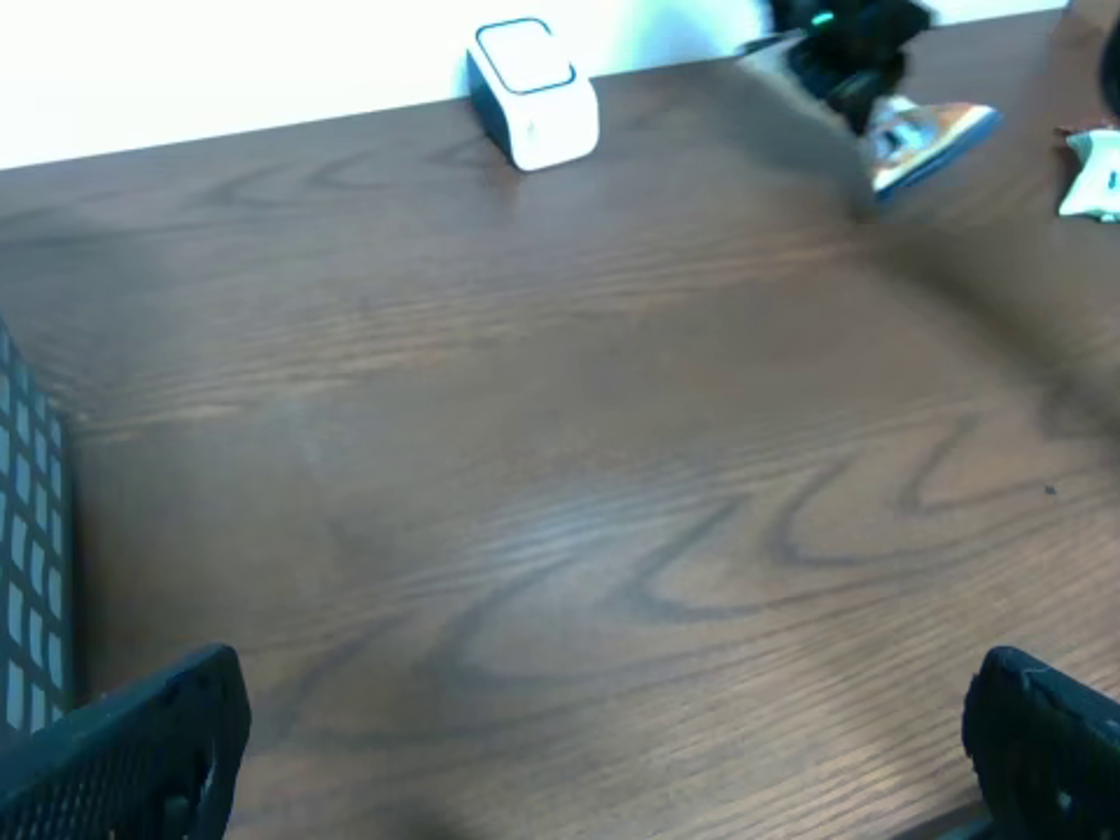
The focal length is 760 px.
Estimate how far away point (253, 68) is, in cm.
66.8
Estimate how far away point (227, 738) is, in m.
0.10
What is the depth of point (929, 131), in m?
0.59
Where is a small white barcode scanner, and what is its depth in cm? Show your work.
Position in the image: (530, 89)
Opposite edges: (482, 116), (574, 70)
Apparent size = √((574 - 482)² + (116 - 70)²) = 103 px
Real size ≈ 9.1 cm
Distance from the camera = focal length × real size / apparent size = 760 × 9.1 / 103 = 67.1 cm
